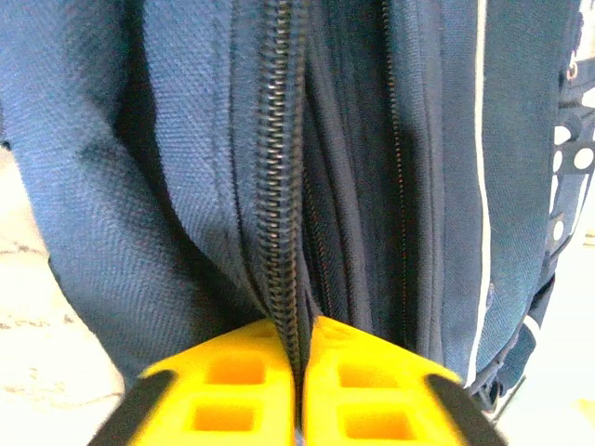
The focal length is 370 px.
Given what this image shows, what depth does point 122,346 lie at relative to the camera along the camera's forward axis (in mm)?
95

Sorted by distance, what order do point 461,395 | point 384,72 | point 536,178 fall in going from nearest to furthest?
point 461,395 < point 384,72 < point 536,178

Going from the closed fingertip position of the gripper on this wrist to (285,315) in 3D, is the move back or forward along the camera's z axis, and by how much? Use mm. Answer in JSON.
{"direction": "back", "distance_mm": 22}

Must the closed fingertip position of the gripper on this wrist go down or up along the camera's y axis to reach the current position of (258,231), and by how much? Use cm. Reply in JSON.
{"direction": "up", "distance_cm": 2.8}

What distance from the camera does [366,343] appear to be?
0.07 metres

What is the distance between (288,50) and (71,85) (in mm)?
42

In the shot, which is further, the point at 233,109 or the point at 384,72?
the point at 384,72

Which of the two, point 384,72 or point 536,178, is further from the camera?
point 536,178

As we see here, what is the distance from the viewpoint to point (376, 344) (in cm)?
7.4

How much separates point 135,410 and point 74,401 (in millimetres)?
103

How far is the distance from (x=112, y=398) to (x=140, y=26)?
0.13 metres

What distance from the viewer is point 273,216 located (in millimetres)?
67

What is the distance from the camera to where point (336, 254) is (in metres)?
0.10

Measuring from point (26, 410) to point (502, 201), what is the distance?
211 mm

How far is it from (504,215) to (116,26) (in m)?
0.18

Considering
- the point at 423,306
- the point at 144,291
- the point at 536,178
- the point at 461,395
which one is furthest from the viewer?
the point at 536,178

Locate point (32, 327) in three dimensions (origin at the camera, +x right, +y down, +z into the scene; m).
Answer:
(-0.088, 0.035, 0.119)

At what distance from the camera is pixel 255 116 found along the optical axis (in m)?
0.07

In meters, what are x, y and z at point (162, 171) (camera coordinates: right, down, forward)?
(-0.029, -0.011, 0.078)

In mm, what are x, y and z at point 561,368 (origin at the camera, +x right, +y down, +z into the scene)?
(499, 276, 676)

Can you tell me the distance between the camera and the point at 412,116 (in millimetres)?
108

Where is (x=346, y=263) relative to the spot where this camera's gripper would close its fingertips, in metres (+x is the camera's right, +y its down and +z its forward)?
(0.014, -0.017, 0.011)

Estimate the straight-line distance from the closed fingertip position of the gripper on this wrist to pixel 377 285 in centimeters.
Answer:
4.0

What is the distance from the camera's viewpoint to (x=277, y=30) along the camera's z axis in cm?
5.9

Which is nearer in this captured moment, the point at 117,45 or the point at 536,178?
the point at 117,45

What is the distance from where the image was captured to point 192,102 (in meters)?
0.07

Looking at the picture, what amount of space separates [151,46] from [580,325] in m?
0.89
